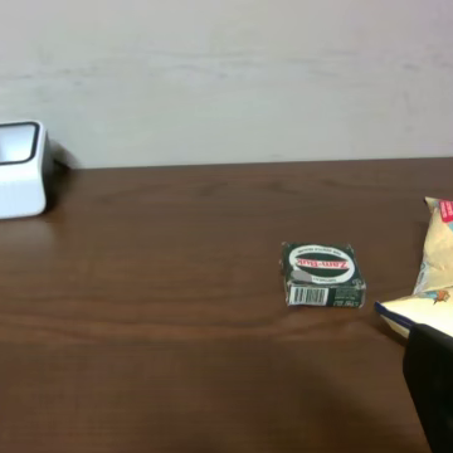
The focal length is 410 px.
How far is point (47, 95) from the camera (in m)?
0.553
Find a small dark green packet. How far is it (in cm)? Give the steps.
Pixel: (322, 278)
Edges: (282, 273), (360, 276)
Size in the image = √((360 − 282)² + (276 − 273)²) = 78 px
True size ≈ 6.4 cm
Distance from the camera = focal length × true size ÷ size in the image = 410 × 6.4 ÷ 78 = 33.6 cm
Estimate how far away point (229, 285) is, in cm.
37.7
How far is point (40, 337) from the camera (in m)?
0.333
